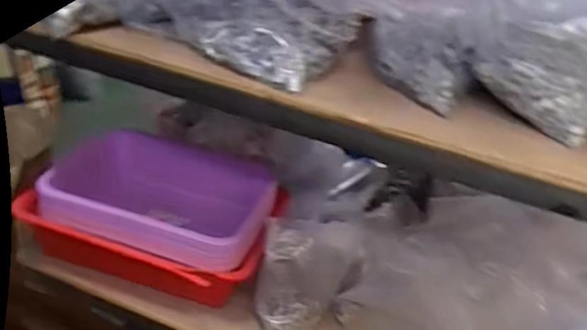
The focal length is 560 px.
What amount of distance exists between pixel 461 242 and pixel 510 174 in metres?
0.343

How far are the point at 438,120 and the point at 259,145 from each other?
44.9 centimetres

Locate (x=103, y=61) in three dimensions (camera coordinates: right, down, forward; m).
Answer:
(-0.203, -0.111, 0.603)

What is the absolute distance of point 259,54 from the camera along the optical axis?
22.63 inches

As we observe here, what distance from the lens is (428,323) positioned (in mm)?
772

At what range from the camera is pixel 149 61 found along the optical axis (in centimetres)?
58.8

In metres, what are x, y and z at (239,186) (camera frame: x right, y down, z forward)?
(-0.089, 0.035, 0.923)

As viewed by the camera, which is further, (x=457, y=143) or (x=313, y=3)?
(x=313, y=3)

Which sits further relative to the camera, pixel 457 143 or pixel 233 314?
pixel 233 314

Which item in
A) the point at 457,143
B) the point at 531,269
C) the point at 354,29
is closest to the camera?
the point at 457,143

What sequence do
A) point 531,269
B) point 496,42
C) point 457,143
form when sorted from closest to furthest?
point 457,143
point 496,42
point 531,269

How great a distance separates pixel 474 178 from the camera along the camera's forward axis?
0.521 metres

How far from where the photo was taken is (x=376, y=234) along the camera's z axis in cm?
87.7

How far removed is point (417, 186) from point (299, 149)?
220 mm

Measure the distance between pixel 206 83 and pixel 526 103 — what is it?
1.046ft

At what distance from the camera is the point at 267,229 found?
0.741 metres

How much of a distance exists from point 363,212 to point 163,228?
1.189 feet

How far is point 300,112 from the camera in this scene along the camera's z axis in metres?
0.561

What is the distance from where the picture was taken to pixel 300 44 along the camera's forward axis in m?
0.601

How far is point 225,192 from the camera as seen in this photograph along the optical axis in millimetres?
924

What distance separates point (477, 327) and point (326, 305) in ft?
0.675

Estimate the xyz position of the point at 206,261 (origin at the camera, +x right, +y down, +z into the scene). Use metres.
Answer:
(-0.112, 0.125, 0.727)

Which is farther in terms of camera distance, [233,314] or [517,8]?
[233,314]
